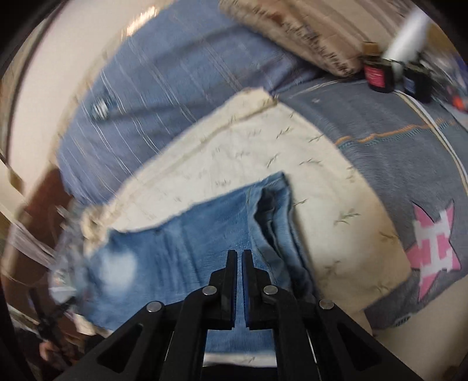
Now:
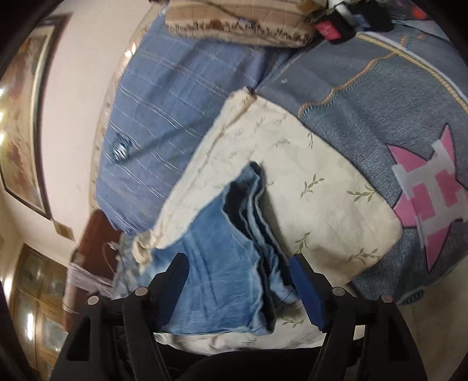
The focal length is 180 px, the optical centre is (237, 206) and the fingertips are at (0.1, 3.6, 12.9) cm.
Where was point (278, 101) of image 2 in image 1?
[312, 120]
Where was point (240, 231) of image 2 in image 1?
[271, 246]
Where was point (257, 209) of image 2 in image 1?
[292, 227]
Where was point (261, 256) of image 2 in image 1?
[290, 278]
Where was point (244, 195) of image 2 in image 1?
[269, 206]
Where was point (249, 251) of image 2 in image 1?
[274, 270]
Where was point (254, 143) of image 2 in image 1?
[275, 151]
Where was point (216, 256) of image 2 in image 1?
[212, 265]
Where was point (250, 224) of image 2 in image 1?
[280, 241]
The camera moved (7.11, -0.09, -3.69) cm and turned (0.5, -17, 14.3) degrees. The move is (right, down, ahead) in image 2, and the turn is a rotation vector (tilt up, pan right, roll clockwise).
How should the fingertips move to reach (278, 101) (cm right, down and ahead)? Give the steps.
Same point in image 1: (312, 120)
Lens distortion: noticeable, but triangulation still works here
With the camera's turn undone = (312, 120) rotated by (-0.5, 17, -14.3) degrees = (355, 82)
Disparity in x = 355 - 278 = 77 px
Pixels from centre = 355 - 237 = 118 px
Depth = (focal length · move right - pixels from centre · move ahead) / disparity = (180 · 7.11 - 118 · (-3.69)) / 77 = (1279.8 - (-435.42)) / 77 = 1715.22 / 77 = 22.3 cm
Right of the camera ≈ 5.9 cm
Down from the camera ≈ -15.1 cm
From the fingertips = (right, down, depth) - fingertips = (5.9, -15.1, 22.3) - (0.1, 3.6, 12.9) = (5.8, -18.7, 9.4) cm
Between the fingers? no
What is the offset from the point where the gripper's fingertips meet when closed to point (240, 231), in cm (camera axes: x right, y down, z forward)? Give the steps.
Same point in image 1: (271, 246)
Lens distortion: small
With the camera's turn undone = (271, 246) rotated by (-0.5, 17, -14.3) degrees = (342, 234)
Disparity in x = 342 - 240 = 102 px
Pixels from centre = 342 - 237 = 105 px
Depth = (focal length · move right - pixels from centre · move ahead) / disparity = (180 · 7.11 - 105 · (-3.69)) / 102 = (1279.8 - (-387.45)) / 102 = 1667.25 / 102 = 16.3 cm
Right of the camera = (x - centre x) · depth / focal length = (240 - 237) · 16.3 / 180 = 0.3 cm
Down from the camera = (y - centre y) · depth / focal length = (231 - 206) · 16.3 / 180 = 2.3 cm
From the fingertips = (right, down, depth) - fingertips = (0.3, 2.3, 16.3) - (0.1, 3.6, 12.9) = (0.2, -1.3, 3.4) cm
Between the fingers? no
